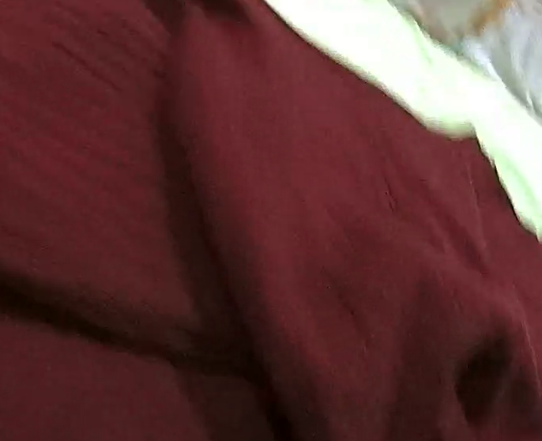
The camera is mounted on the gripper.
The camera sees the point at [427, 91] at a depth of 401 mm.
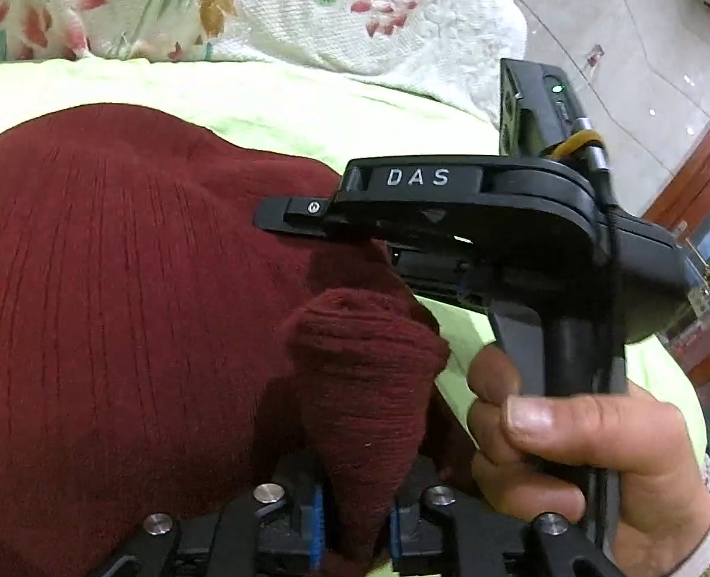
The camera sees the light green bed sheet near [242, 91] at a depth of 321 mm.
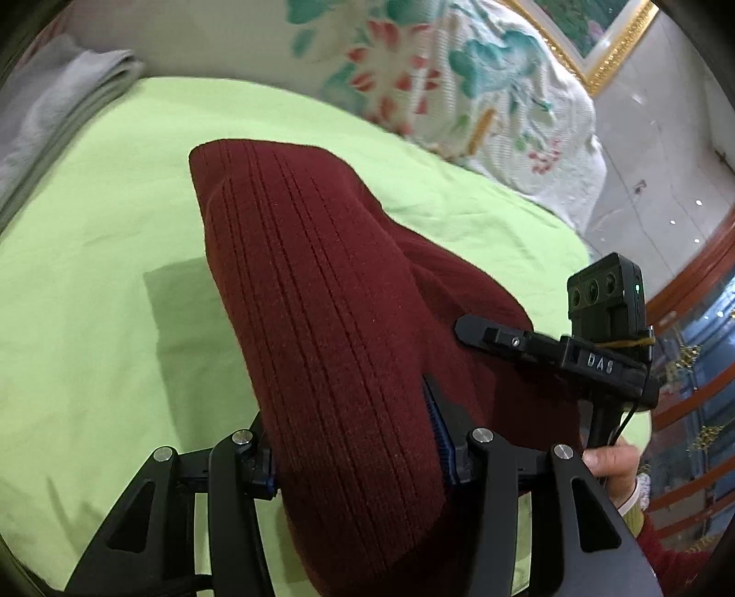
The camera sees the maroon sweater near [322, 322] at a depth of 80 mm.
